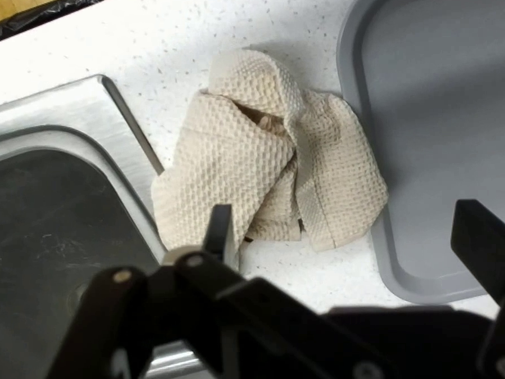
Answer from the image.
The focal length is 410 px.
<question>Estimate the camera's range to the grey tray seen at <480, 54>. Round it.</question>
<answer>It's roughly 30cm from the lens.</answer>
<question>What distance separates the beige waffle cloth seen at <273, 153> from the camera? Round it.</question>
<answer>26cm.</answer>
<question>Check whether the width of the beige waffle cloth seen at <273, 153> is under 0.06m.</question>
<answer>no</answer>
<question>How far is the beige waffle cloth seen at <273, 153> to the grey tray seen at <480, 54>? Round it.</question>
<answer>Somewhere around 17cm.</answer>
